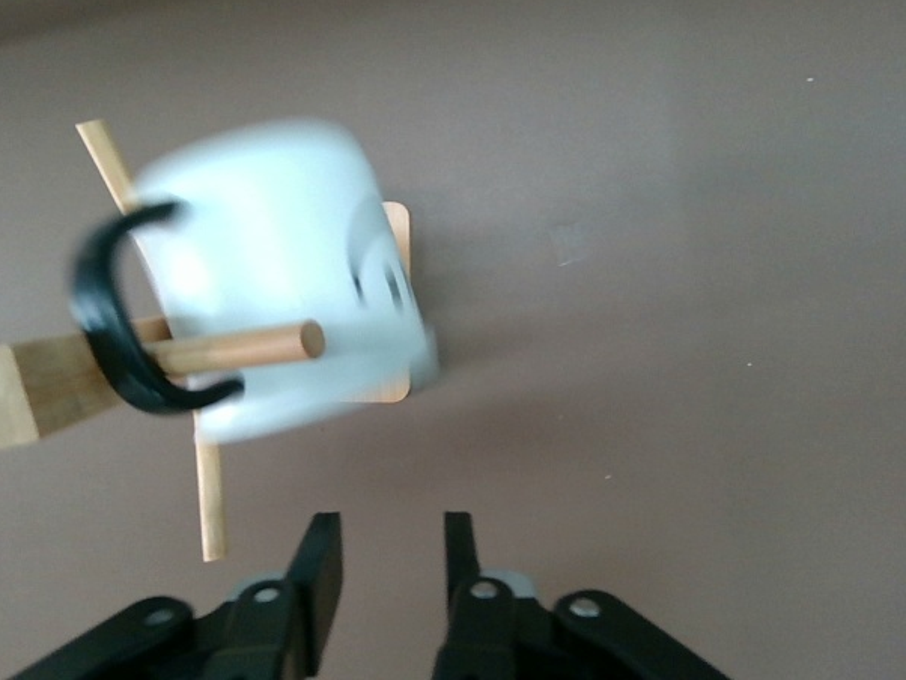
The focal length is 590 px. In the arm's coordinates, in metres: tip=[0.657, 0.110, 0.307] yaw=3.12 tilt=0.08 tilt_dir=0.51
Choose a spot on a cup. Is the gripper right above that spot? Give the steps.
Cup: at (267, 282)
Spot straight below the gripper: (444, 352)
Offset right in the image: about -0.038 m
Offset up in the image: about 0.074 m
Image right, in the arm's axes = (cos(yaw), sin(yaw)) = (cos(3.12), sin(3.12)) = (-1.000, 0.022)
Image up, in the arm's axes = (-sin(yaw), cos(yaw)) = (-0.022, -1.000)
Move = offset right * image right + offset up * image up = -0.038 * (-1.000, 0.022) + 0.074 * (-0.022, -1.000) = (0.036, -0.075) m
Goal = tip + move = (0.657, 0.110) + (0.036, -0.075) = (0.693, 0.035) m
Length of the move = sqrt(0.036^2 + (-0.075)^2) = 0.083 m
Lined up (within 0.02 m)? 0.083 >= 0.02, so no
